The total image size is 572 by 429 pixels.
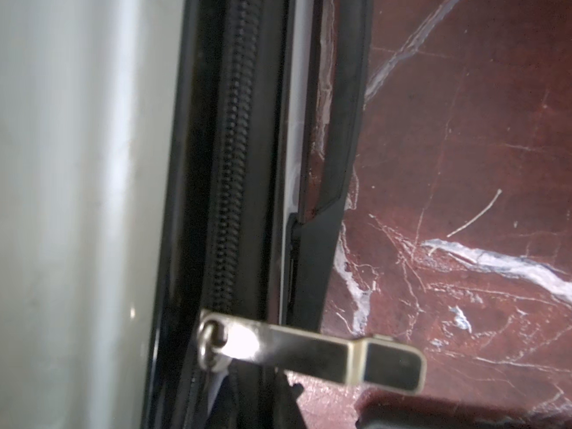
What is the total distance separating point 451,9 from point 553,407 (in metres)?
0.208

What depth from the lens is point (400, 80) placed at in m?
0.179

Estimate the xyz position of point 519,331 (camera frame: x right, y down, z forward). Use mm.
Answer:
(126, 60, 175)

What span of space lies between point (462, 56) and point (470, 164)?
55 millimetres

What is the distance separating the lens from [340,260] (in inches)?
7.42

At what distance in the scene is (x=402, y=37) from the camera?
0.583ft

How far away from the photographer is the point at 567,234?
169mm

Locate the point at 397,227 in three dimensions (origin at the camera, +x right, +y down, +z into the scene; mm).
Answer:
(64, 7, 182)

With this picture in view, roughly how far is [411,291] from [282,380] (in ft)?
0.402

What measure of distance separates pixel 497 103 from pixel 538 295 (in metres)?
0.098

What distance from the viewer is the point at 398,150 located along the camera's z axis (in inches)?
7.10

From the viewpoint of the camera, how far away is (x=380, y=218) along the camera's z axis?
0.603ft

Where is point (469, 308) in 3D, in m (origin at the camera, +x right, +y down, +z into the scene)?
(0.102, 0.050, 0.178)

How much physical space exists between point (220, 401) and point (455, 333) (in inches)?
6.13

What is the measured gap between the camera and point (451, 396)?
0.182 meters

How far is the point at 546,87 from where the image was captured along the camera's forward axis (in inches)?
6.61

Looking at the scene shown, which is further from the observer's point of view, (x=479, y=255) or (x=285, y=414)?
(x=479, y=255)

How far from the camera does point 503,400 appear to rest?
0.583ft

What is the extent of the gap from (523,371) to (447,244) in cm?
7.6

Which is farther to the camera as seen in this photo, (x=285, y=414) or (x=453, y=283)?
(x=453, y=283)

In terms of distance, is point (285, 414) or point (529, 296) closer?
point (285, 414)
